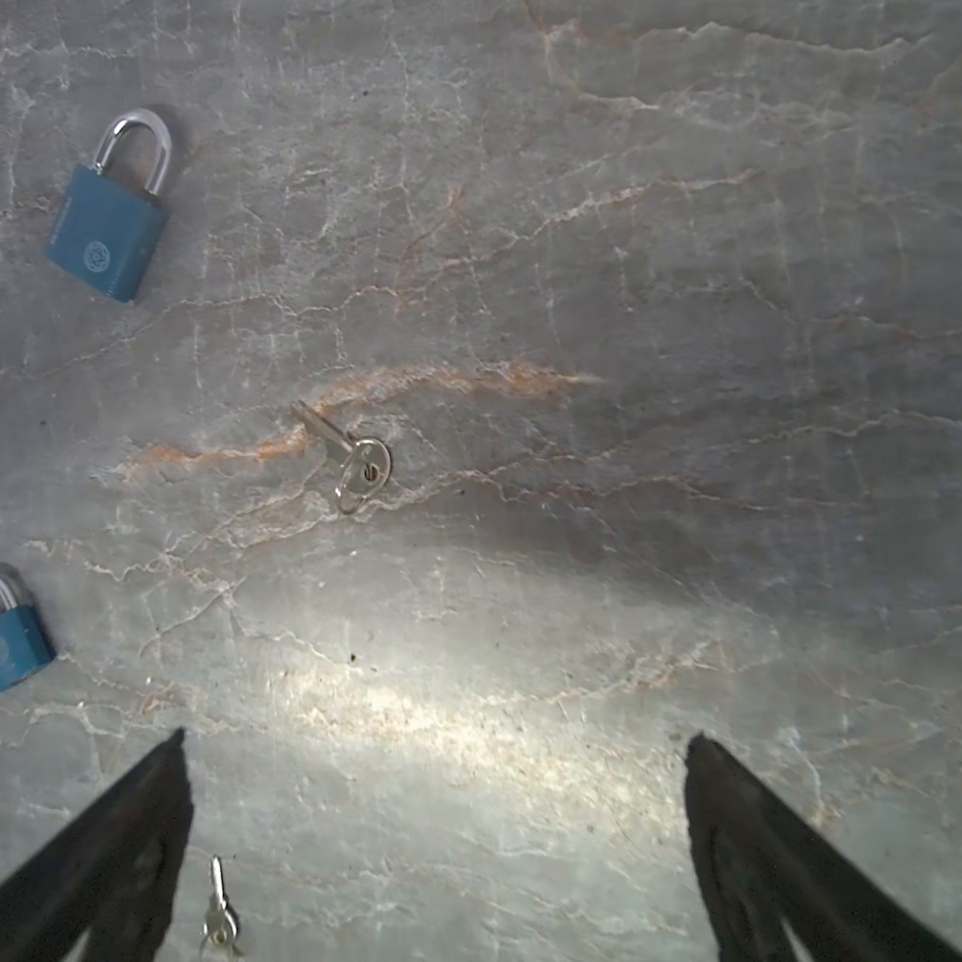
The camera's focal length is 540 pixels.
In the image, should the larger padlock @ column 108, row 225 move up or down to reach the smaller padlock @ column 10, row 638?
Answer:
down
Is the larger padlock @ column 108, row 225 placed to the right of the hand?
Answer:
no
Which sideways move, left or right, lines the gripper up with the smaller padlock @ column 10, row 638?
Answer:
left
